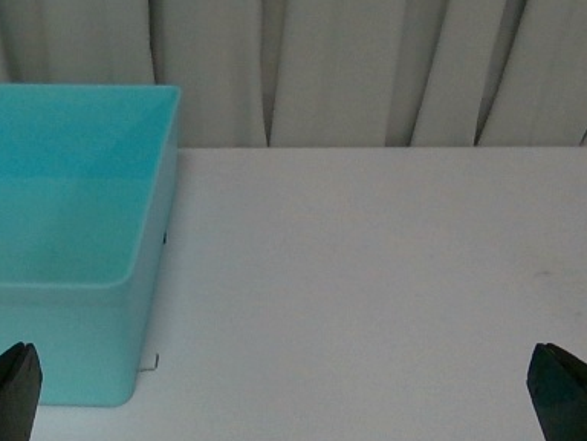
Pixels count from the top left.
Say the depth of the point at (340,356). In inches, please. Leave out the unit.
17.9
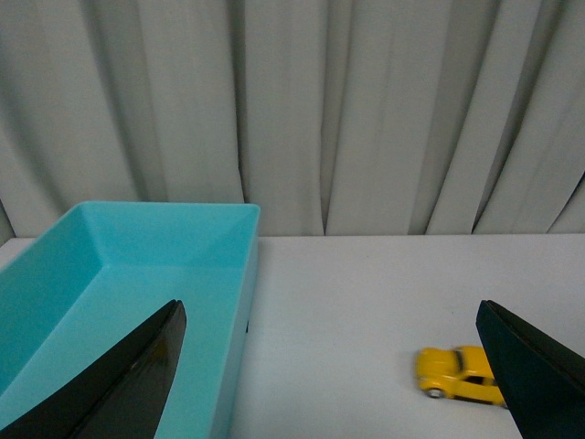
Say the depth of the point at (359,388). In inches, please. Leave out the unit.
14.2
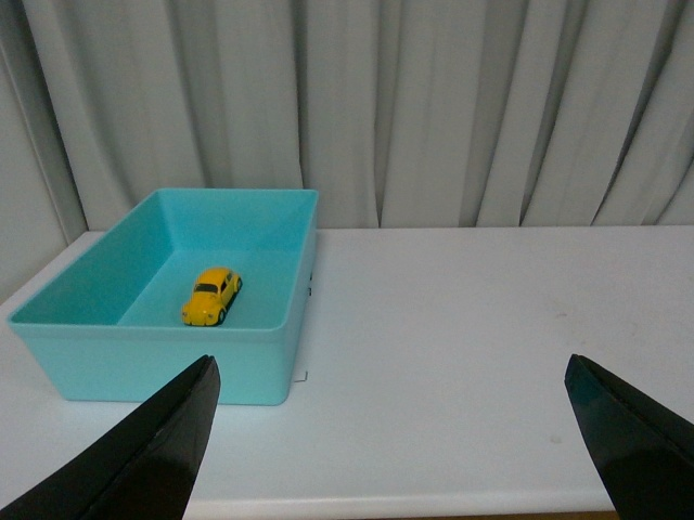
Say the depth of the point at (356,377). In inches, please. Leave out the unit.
17.2
